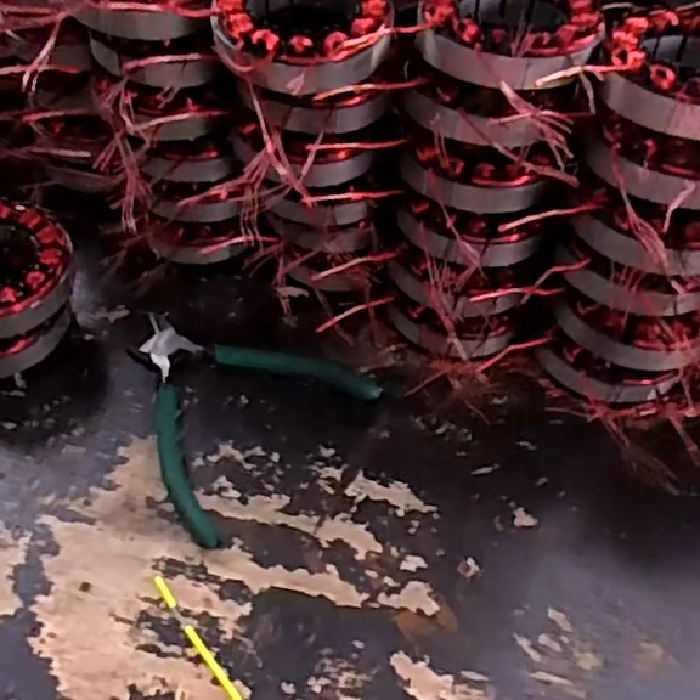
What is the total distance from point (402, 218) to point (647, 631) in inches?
9.40

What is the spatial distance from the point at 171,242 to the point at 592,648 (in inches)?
12.75

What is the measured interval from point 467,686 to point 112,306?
29.7 cm

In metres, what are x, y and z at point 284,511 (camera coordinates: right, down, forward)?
(-0.034, 0.083, 0.392)

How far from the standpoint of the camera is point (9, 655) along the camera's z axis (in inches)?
13.28

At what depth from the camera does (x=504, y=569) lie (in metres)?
0.38

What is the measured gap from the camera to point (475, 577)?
375 mm

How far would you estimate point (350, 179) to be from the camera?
409 millimetres

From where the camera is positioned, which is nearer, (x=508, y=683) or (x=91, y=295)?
(x=508, y=683)

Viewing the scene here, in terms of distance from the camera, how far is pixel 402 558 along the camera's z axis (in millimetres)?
379

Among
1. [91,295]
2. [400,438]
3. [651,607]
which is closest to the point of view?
[651,607]

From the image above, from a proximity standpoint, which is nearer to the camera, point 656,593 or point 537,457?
point 656,593

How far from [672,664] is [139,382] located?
0.30 m

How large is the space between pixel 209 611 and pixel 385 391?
15.5 cm

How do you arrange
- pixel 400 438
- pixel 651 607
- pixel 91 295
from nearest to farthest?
1. pixel 651 607
2. pixel 400 438
3. pixel 91 295

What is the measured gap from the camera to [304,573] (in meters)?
0.37

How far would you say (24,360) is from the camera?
0.43 metres

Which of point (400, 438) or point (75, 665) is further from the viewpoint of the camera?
point (400, 438)

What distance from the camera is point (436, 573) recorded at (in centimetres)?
37.5

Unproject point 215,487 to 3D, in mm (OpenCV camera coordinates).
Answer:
(-70, 72, 396)

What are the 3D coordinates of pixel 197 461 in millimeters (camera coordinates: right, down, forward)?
(-82, 59, 405)

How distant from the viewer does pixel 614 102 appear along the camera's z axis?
0.34 m

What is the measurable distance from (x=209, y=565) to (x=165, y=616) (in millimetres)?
31
